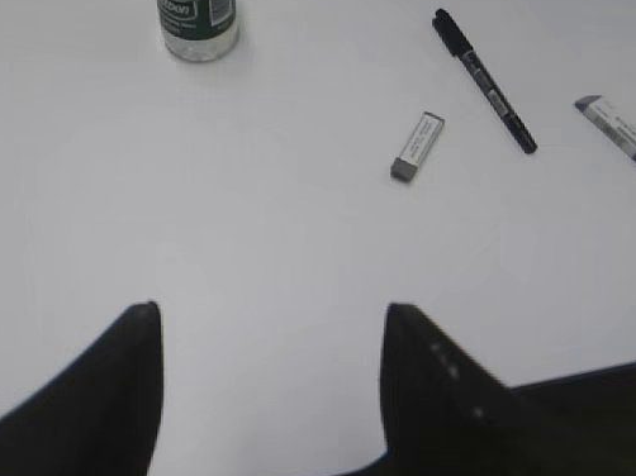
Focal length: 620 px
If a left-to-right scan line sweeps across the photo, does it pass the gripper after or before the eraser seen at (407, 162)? before
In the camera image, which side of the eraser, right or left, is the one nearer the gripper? left
